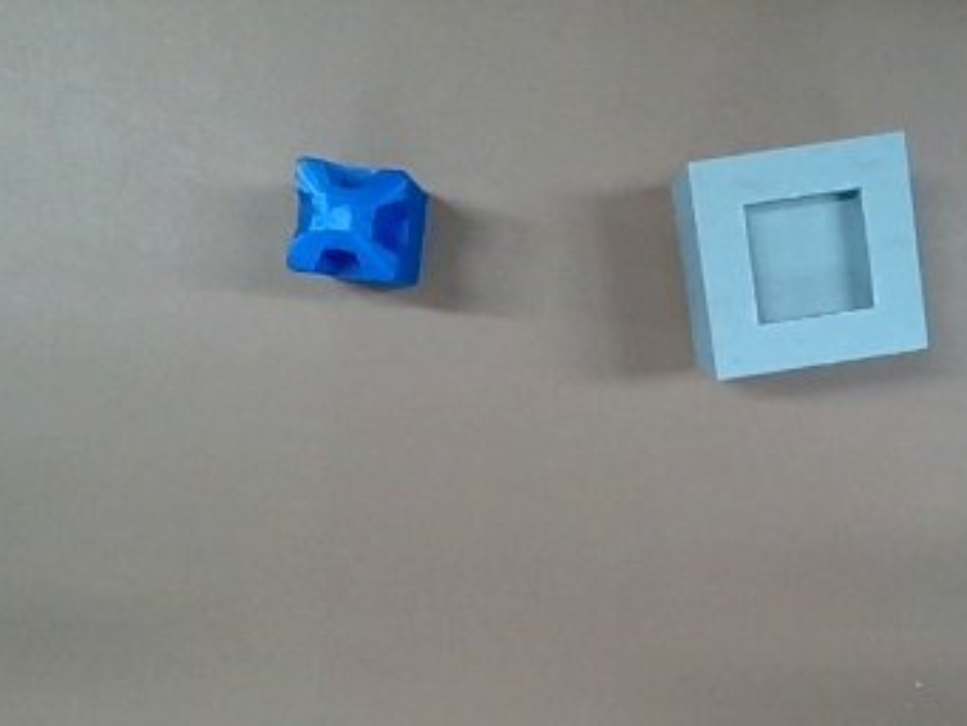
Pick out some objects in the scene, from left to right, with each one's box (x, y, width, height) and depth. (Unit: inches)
1. small blue plastic block: [286, 159, 142, 127], 16.8 in
2. small blue plastic block: [675, 133, 252, 247], 18.0 in

